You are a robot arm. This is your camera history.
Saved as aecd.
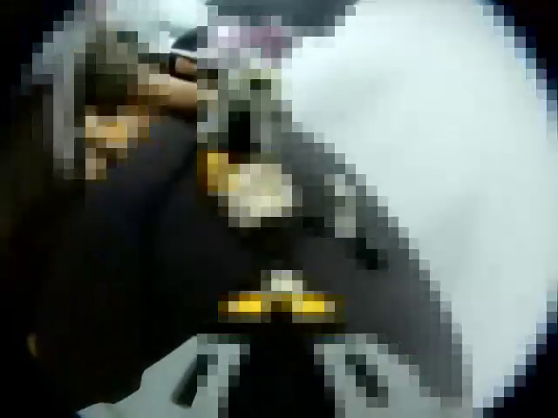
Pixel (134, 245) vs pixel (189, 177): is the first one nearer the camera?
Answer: Yes
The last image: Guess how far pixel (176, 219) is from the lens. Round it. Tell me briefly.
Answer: Along the camera's viewing axis, pixel (176, 219) is 13 cm out.
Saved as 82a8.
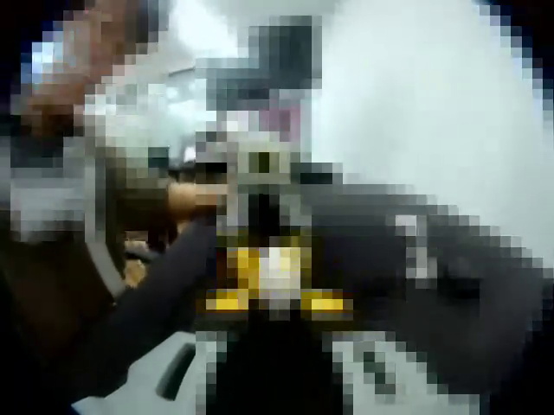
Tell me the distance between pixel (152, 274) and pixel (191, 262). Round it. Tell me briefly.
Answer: The straight-line distance between pixel (152, 274) and pixel (191, 262) is 5 cm.
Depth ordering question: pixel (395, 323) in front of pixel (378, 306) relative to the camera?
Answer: Yes
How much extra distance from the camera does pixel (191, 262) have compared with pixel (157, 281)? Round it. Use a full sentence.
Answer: Seen from the camera, pixel (191, 262) lies further off than pixel (157, 281) by about 4 cm.
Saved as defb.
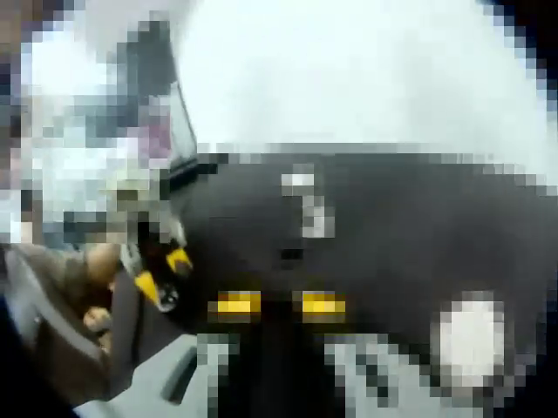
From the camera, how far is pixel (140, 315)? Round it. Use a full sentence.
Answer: From the viewpoint of this photo, pixel (140, 315) is 14 cm away.
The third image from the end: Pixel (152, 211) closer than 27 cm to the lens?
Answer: Yes
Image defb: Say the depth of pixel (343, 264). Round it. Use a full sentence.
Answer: Relative to the camera, pixel (343, 264) sits at a depth of 15 cm.
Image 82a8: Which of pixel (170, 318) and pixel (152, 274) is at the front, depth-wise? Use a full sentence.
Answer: Between pixel (170, 318) and pixel (152, 274), the lens is nearest to pixel (170, 318).
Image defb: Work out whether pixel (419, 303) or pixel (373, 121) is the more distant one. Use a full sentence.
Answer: Checking pixel (419, 303) against pixel (373, 121), the farther from the camera turns out to be pixel (373, 121).
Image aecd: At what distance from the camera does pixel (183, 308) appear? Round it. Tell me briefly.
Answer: The picture puts pixel (183, 308) at a depth of 9 cm.
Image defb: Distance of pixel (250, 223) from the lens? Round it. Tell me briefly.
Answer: Looking through the camera, pixel (250, 223) is about 27 cm away.
